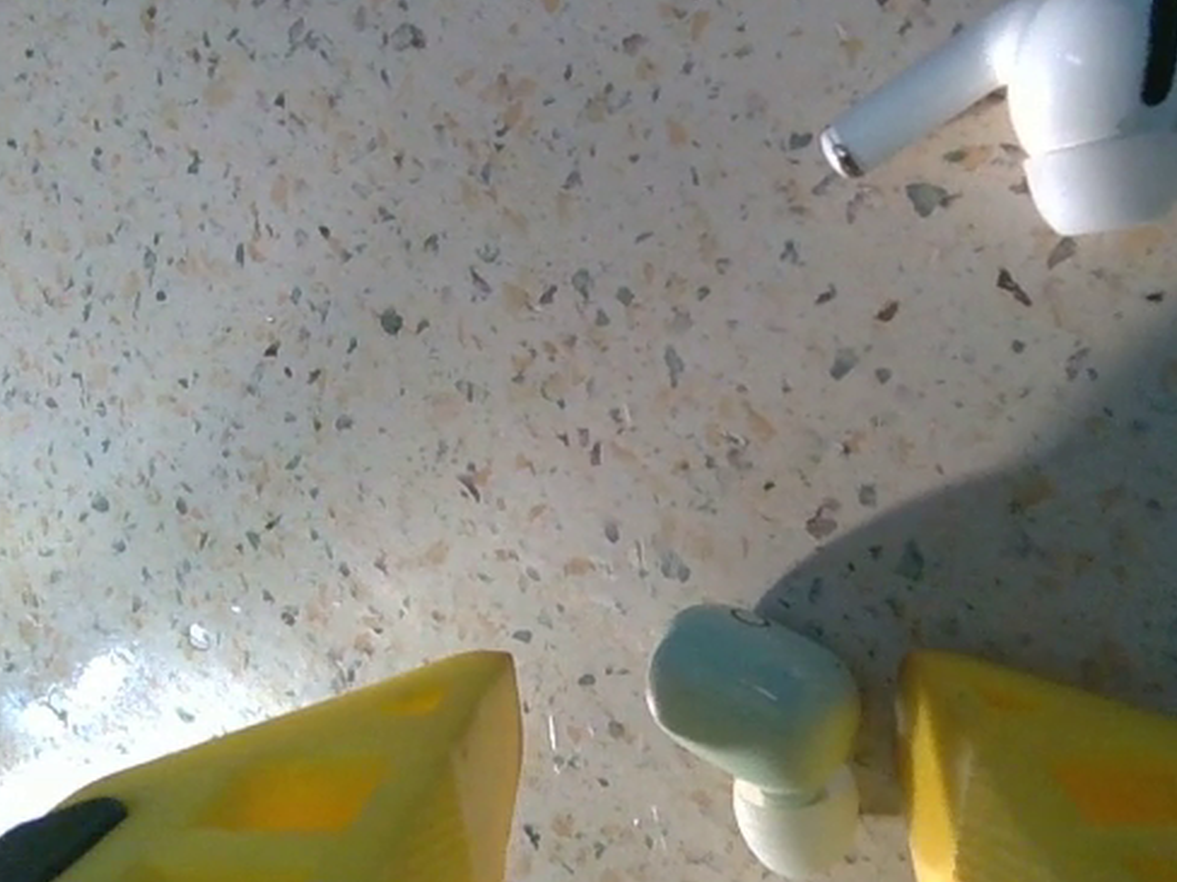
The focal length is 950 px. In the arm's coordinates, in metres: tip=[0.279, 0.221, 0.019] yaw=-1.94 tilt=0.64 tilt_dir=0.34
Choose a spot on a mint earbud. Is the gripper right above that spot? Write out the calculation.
Mint earbud: at (758, 714)
Spot straight below the gripper: (707, 699)
Offset right in the picture ≈ 0.006 m
Offset up in the picture ≈ -0.001 m
Picture right, in the arm's axes = (cos(yaw), sin(yaw)) = (cos(-1.94), sin(-1.94)) = (-0.361, -0.933)
Picture up, in the arm's axes = (-sin(yaw), cos(yaw)) = (0.933, -0.361)
Move = offset right × picture right + offset up × picture up = 0.006 × (-0.361, -0.933) + (-0.001) × (0.933, -0.361) = (-0.003, -0.005) m
Target = tip + move = (0.279, 0.221) + (-0.003, -0.005) = (0.276, 0.216) m
Length of the move = √((-0.003)² + (-0.005)²) = 0.006 m
Lined up (within 0.02 m)? 0.006 < 0.02, so yes
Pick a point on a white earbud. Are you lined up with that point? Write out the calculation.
White earbud: at (1052, 87)
Spot straight below the gripper: (707, 699)
Offset right in the picture ≈ 0.033 m
Offset up in the picture ≈ 0.055 m
Picture right, in the arm's axes = (cos(yaw), sin(yaw)) = (cos(-1.94), sin(-1.94)) = (-0.361, -0.933)
Picture up, in the arm's axes = (-sin(yaw), cos(yaw)) = (0.933, -0.361)
Move = offset right × picture right + offset up × picture up = 0.033 × (-0.361, -0.933) + 0.055 × (0.933, -0.361) = (0.039, -0.051) m
Target = tip + move = (0.279, 0.221) + (0.039, -0.051) = (0.318, 0.170) m
Length of the move = √(0.039² + (-0.051)²) = 0.064 m
Lined up (within 0.02 m)? 0.064 ≥ 0.02, so no
